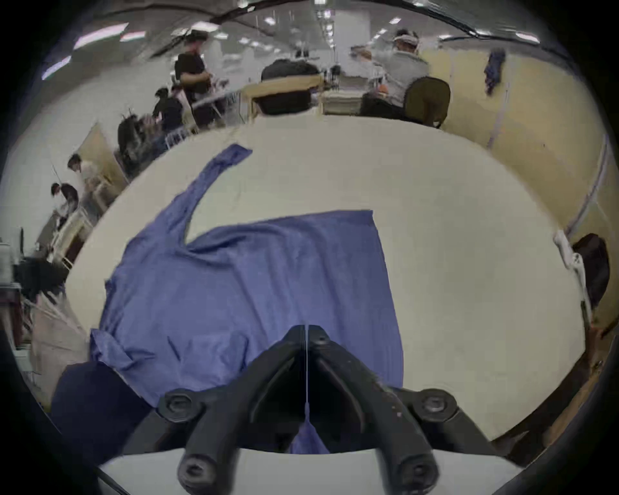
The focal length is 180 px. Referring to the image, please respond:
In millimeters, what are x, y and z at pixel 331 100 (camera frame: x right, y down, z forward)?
(220, -1484, 1447)

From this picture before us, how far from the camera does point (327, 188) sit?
365mm

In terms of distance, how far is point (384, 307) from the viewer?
0.663 feet

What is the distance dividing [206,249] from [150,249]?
0.176 meters

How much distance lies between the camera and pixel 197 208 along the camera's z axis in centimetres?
37.4

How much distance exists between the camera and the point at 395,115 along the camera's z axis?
3.529 ft

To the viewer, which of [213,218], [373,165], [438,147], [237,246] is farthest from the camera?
[438,147]

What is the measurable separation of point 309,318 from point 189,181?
571 millimetres

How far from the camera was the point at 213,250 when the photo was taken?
281mm

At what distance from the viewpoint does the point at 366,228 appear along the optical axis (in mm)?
283

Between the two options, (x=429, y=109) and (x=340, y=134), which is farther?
(x=429, y=109)

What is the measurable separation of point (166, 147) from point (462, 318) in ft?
11.446

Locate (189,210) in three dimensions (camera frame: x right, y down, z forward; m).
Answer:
(-0.287, -0.089, 0.370)

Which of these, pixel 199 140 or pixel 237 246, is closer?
pixel 237 246

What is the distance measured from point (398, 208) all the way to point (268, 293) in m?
0.268

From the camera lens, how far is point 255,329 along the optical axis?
0.646 feet

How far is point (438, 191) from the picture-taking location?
339mm

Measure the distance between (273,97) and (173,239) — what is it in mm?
1018

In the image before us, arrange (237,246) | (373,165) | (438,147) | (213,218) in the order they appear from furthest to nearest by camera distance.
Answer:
(438,147)
(373,165)
(213,218)
(237,246)

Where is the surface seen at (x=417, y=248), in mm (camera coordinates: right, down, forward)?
(165, 1, 249)

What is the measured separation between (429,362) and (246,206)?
0.396m

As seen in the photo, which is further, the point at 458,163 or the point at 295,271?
the point at 458,163

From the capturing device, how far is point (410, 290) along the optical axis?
8.30 inches
